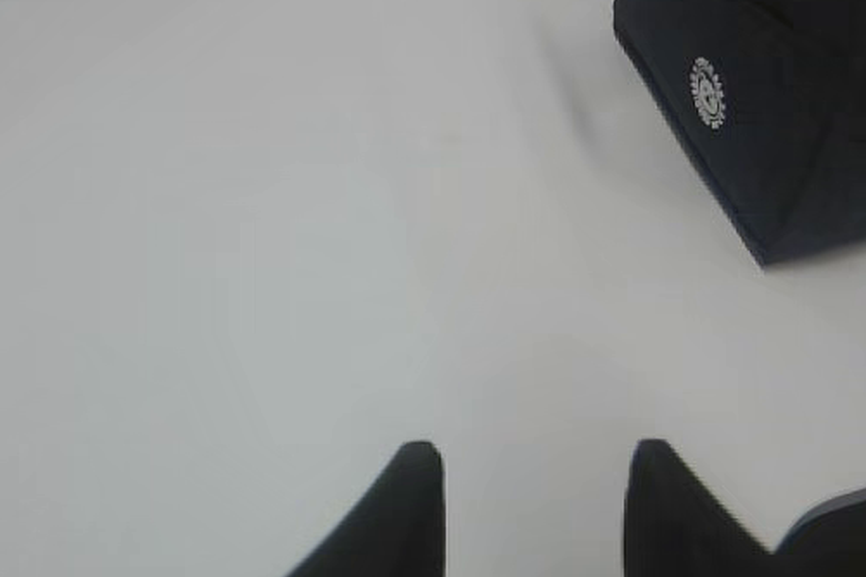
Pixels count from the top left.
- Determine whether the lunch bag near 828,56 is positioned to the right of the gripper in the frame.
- Yes
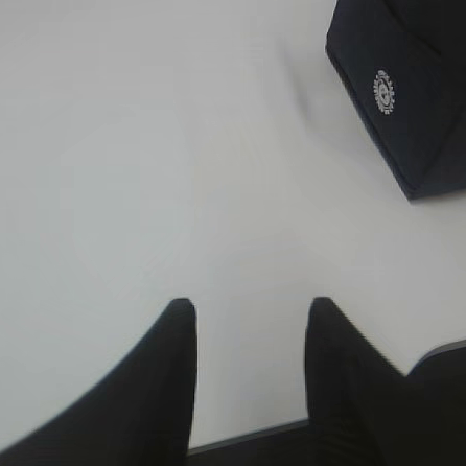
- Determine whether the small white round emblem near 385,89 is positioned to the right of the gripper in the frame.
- Yes
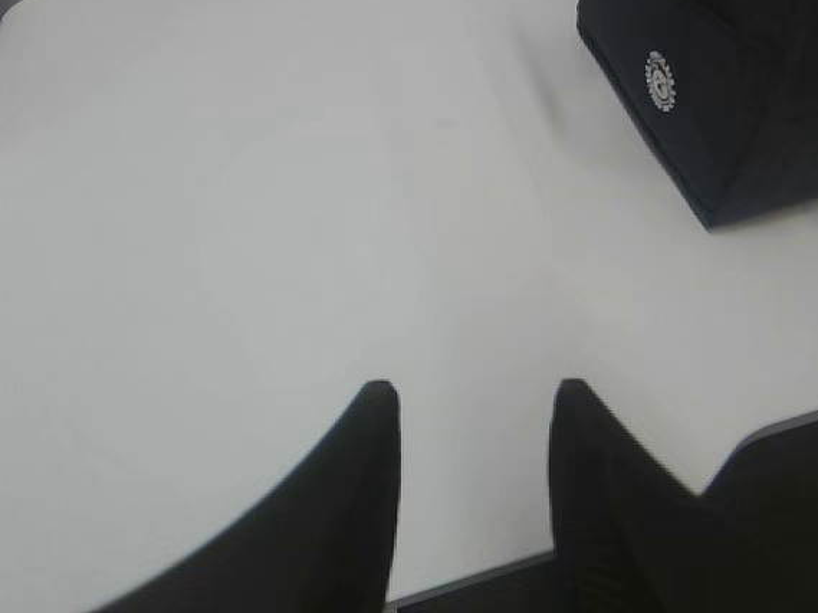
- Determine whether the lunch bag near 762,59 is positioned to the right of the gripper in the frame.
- Yes
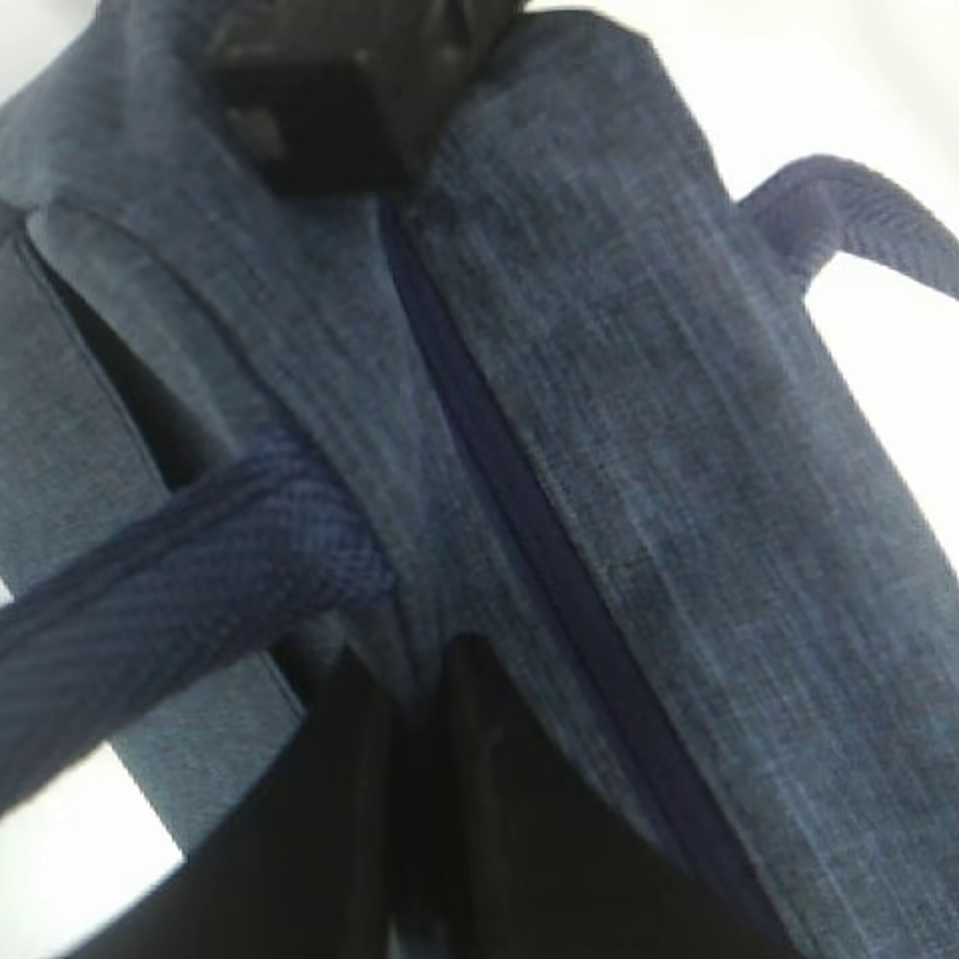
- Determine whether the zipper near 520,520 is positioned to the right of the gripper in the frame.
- Yes
